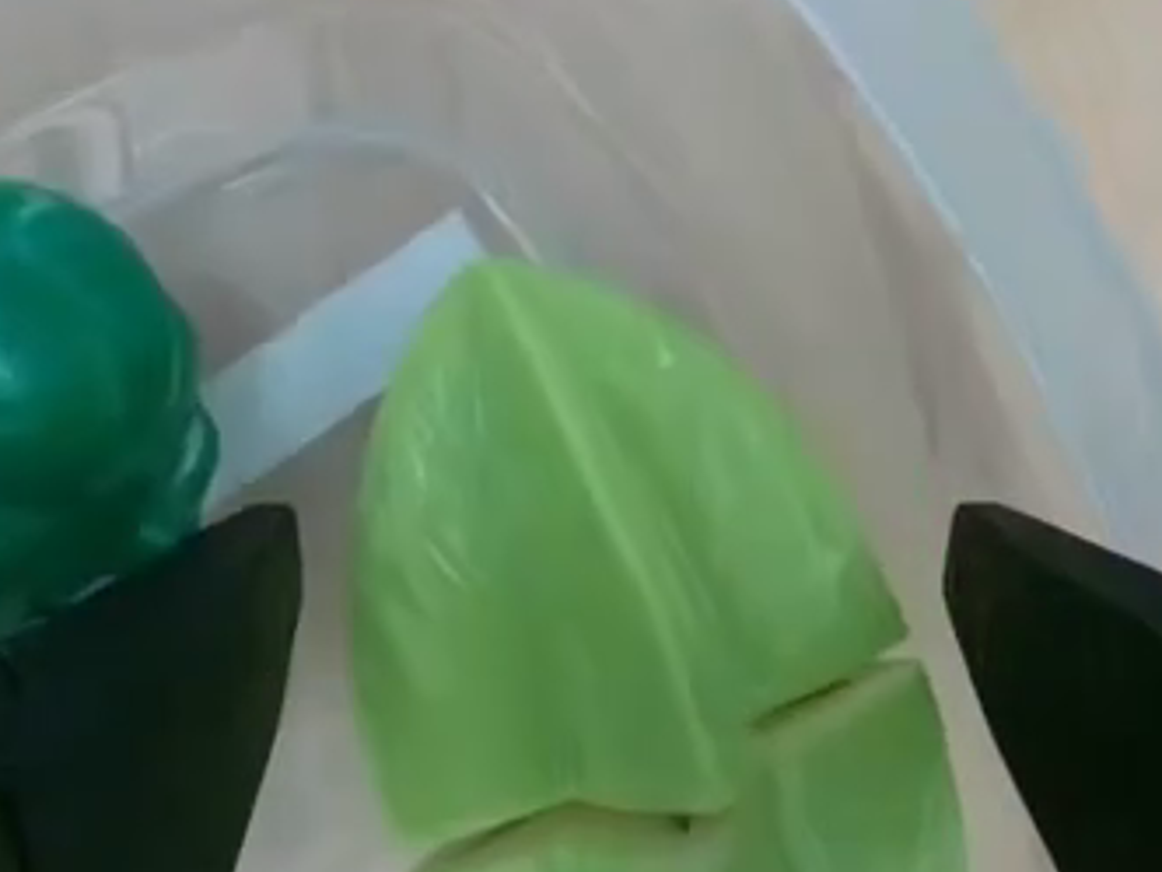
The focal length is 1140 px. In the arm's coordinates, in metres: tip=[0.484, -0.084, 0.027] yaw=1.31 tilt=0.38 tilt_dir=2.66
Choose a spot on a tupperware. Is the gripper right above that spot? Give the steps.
Tupperware: pixel (943, 187)
Spot straight below the gripper: (635, 565)
Offset right in the picture ≈ 0.035 m
Offset up in the picture ≈ 0.038 m
Picture right, in the arm's axes = (cos(yaw), sin(yaw)) = (cos(1.31), sin(1.31)) = (0.258, 0.966)
Picture up, in the arm's axes = (-sin(yaw), cos(yaw)) = (-0.966, 0.258)
Move = offset right × picture right + offset up × picture up = 0.035 × (0.258, 0.966) + 0.038 × (-0.966, 0.258) = (-0.028, 0.044) m
Goal = tip + move = (0.484, -0.084) + (-0.028, 0.044) = (0.456, -0.040) m
Distance to move = √((-0.028)² + 0.044²) = 0.052 m
Lined up (within 0.02 m)? 0.052 ≥ 0.02, so no
